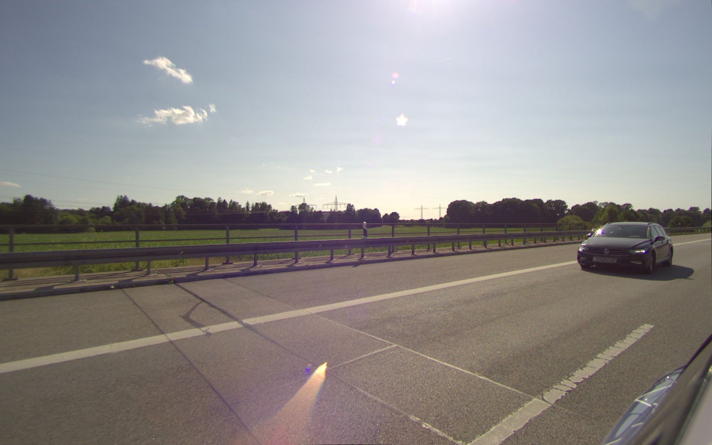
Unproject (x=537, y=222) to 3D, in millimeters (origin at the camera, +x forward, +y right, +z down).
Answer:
(23197, 11715, 261)

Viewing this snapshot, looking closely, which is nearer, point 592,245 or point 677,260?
point 592,245

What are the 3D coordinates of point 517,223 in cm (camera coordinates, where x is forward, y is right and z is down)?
(2158, 971, 26)

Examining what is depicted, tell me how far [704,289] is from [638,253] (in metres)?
2.48

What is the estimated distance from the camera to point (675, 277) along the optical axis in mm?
9499

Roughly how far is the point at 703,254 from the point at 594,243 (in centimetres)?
891

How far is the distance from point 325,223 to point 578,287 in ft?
25.4

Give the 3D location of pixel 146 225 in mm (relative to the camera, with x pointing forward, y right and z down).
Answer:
(9340, -5199, 173)

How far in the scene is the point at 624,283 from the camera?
8.60 metres

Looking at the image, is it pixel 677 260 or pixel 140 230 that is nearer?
pixel 140 230

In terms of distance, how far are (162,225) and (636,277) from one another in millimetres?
12292

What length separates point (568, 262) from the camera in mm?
12441

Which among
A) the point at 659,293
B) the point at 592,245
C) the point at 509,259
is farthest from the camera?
the point at 509,259

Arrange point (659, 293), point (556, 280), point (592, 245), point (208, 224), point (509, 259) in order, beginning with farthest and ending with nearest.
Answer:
1. point (509, 259)
2. point (592, 245)
3. point (208, 224)
4. point (556, 280)
5. point (659, 293)

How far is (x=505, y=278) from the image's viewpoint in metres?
9.12

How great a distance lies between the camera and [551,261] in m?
12.6

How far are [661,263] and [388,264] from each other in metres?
8.03

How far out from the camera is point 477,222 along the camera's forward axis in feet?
62.0

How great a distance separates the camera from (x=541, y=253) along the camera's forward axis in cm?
1591

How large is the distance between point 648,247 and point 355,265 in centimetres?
821

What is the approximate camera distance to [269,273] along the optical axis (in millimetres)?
9498

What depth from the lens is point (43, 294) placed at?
21.9 feet
